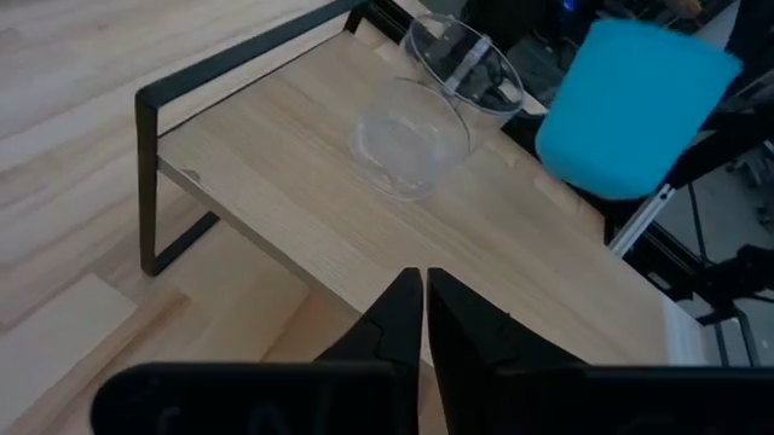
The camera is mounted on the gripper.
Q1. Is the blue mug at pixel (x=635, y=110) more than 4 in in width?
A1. No

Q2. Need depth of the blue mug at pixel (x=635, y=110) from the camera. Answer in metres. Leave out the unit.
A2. 0.223

